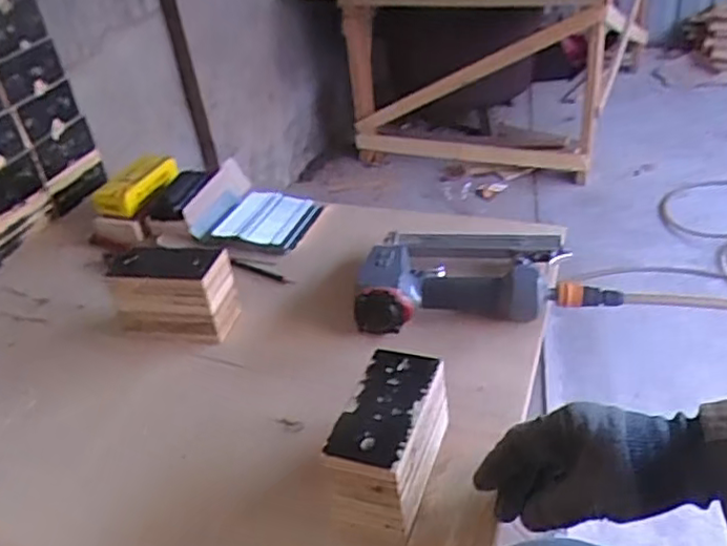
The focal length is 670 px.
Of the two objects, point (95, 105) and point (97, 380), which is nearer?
point (97, 380)

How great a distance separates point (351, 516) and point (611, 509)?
0.191m

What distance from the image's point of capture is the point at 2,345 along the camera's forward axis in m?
0.753

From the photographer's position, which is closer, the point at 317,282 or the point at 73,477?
the point at 73,477

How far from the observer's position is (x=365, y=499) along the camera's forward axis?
0.484 metres

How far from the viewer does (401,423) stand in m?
0.492

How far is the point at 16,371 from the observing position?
71.4cm

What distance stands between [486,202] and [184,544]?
1.359 m

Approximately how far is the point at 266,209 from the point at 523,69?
1040mm

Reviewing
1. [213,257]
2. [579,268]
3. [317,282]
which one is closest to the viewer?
[213,257]

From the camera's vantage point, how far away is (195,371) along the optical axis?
2.231 feet

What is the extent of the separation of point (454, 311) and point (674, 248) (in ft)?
3.570

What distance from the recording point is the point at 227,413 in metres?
0.634

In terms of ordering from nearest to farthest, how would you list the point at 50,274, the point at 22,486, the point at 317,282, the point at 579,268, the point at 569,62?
the point at 22,486, the point at 317,282, the point at 50,274, the point at 579,268, the point at 569,62

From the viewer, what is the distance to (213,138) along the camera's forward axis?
1576 mm

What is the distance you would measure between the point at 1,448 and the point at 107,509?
0.481 feet

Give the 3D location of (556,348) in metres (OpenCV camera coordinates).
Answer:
(0.413, 0.161, 1.431)

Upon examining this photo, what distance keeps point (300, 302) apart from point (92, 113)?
0.891 m

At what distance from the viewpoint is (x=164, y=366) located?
68.8 centimetres

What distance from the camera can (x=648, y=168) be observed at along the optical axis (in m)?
1.773

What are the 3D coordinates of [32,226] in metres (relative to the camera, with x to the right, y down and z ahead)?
(-0.451, -0.064, 0.909)

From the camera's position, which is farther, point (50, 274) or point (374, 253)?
point (50, 274)

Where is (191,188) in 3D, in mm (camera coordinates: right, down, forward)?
(-233, -115, 906)
